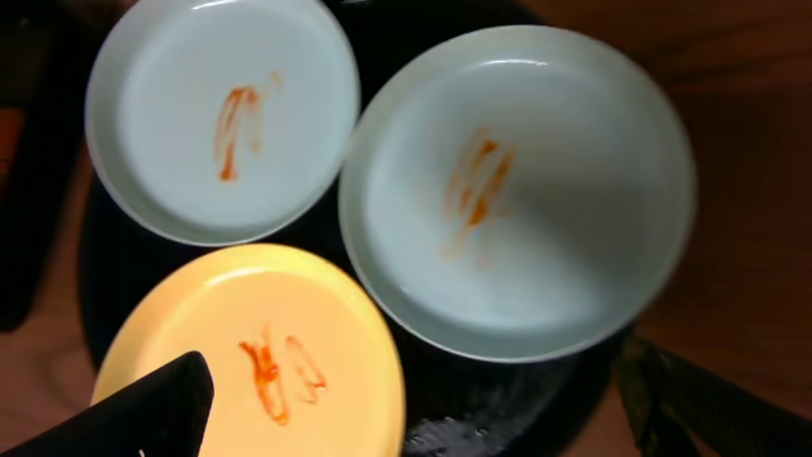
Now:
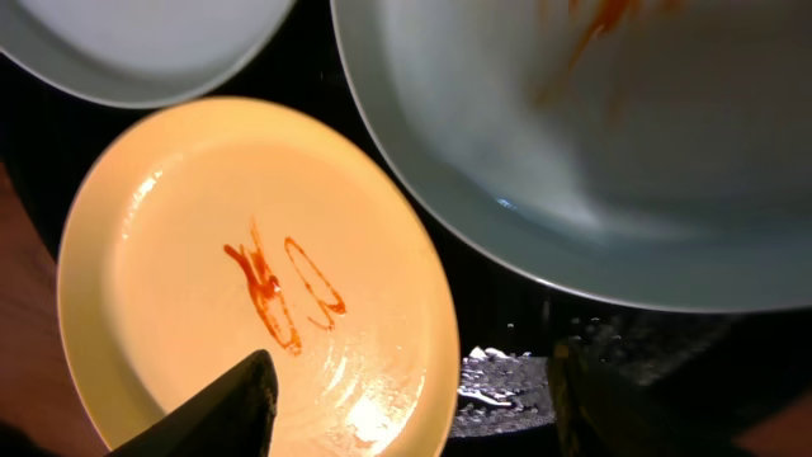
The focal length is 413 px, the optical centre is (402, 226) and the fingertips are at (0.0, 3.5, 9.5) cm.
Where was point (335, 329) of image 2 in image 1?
[316, 402]
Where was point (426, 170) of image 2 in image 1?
[388, 291]
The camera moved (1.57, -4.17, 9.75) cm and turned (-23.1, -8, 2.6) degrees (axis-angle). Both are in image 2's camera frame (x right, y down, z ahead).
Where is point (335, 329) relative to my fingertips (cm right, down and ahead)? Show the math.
Match in image 1: (316, 402)
Lens distortion: small
Without the rotation = (316, 402) rotated by (23.1, 8, -2.6) degrees = (384, 226)
Disparity in y = 226 - 329 = -103 px
Pixels from centre = 226 - 226 = 0 px
Depth = (focal length * move down - pixels from centre * move ahead) / disparity = (413 * (-4.17) - 0 * 9.75) / (-103) = (-1722.21 - 0) / (-103) = -1722.21 / (-103) = 16.7 cm
Right of the camera = (x - centre x) * depth / focal length = (335 - 402) * 16.7 / 413 = -2.7 cm
Down from the camera = (y - centre y) * depth / focal length = (329 - 226) * 16.7 / 413 = 4.2 cm
Offset = (right, down, depth) - fingertips = (-2.7, 4.2, 16.7) - (0.0, 3.5, 9.5) = (-2.7, 0.7, 7.2) cm
Between the fingers? no
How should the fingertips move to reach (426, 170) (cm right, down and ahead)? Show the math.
Match in image 1: (388, 291)
Lens distortion: small
Without the rotation = (388, 291) rotated by (23.1, 8, -2.6) degrees = (446, 121)
Disparity in y = 121 - 170 = -49 px
Pixels from centre = 121 - 226 = -105 px
Depth = (focal length * move down - pixels from centre * move ahead) / disparity = (413 * (-4.17) - (-105) * 9.75) / (-49) = (-1722.21 - (-1023.75)) / (-49) = -698.46 / (-49) = 14.3 cm
Right of the camera = (x - centre x) * depth / focal length = (426 - 402) * 14.3 / 413 = 0.8 cm
Down from the camera = (y - centre y) * depth / focal length = (170 - 226) * 14.3 / 413 = -1.9 cm
Offset = (right, down, depth) - fingertips = (0.8, -1.9, 14.3) - (0.0, 3.5, 9.5) = (0.8, -5.4, 4.8) cm
Between the fingers? no
